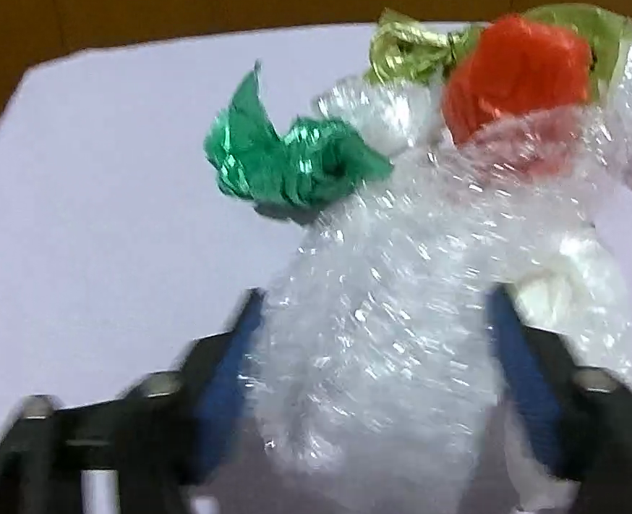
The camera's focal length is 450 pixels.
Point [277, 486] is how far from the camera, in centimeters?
13.8 centimeters
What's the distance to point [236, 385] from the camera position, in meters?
0.095 meters
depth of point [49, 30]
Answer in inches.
33.4 inches
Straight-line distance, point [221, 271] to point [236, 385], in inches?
4.2 inches
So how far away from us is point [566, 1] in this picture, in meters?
0.919 meters
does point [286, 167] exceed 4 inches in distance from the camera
yes
